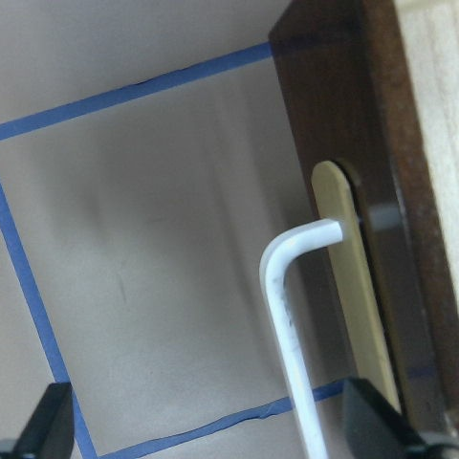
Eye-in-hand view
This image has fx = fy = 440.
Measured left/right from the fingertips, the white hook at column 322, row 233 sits two inches right.
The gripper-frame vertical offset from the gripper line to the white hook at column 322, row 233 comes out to two inches up.
